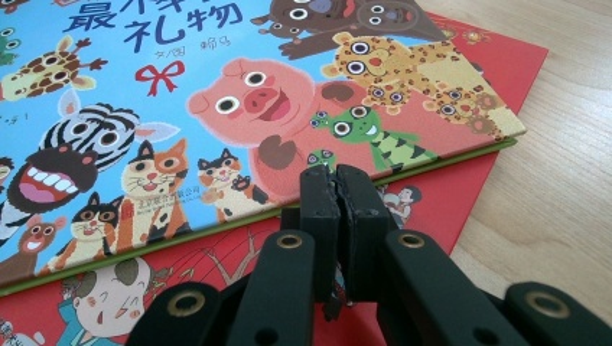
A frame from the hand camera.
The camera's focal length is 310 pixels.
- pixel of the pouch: Not in this picture.
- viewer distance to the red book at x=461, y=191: 115 mm.
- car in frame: No.
